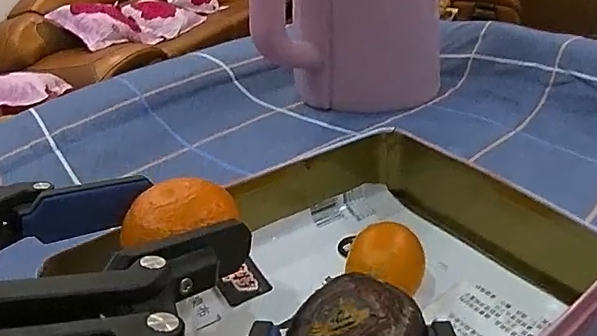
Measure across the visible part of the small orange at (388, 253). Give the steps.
True size ≈ 3.3 cm
Edges: (354, 240), (425, 267)
Size in pixels = √((425 − 354)² + (267 − 240)²) = 76 px
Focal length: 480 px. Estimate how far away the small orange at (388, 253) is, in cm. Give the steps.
Distance = focal length × true size / size in pixels = 480 × 3.3 / 76 = 20.8 cm
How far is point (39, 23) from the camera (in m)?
1.887
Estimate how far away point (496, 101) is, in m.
0.406
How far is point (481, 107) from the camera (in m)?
0.400
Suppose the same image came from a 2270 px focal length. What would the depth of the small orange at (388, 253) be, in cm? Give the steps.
Distance = focal length × true size / size in pixels = 2270 × 3.3 / 76 = 98.6 cm
